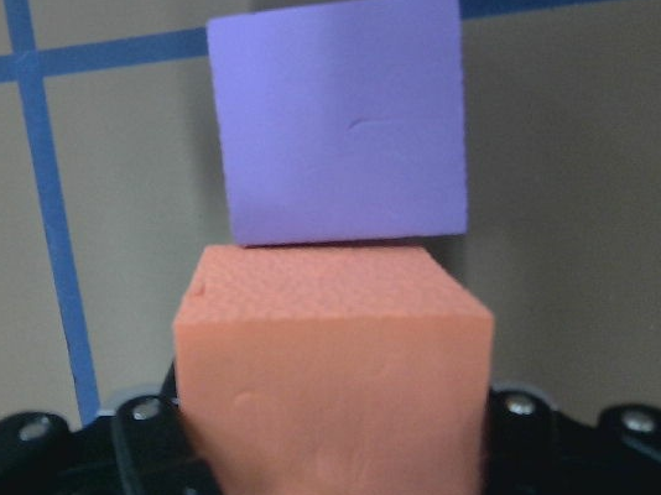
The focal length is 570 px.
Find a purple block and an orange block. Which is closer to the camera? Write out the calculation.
Purple block: at (339, 134), depth ≈ 13.8 cm
Orange block: at (334, 392), depth ≈ 11.0 cm
Compare the depths: 11.0 < 13.8
Closer to the camera: orange block
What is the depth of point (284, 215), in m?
0.143
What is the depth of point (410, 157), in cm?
13.8
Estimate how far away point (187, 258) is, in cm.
21.2
